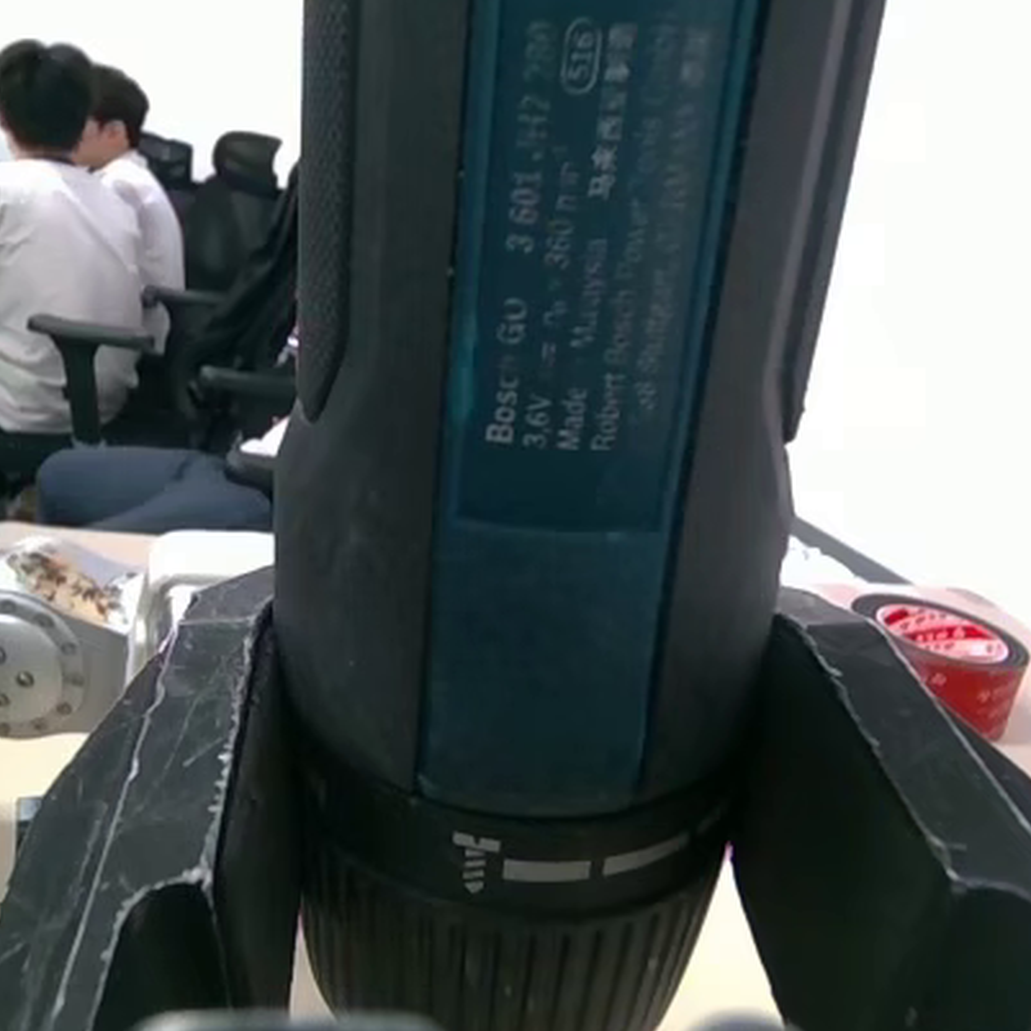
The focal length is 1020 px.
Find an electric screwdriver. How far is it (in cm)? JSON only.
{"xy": [582, 116], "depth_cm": 5.6}
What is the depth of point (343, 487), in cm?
6.5
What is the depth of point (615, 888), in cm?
7.3
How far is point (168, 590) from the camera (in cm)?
29.9
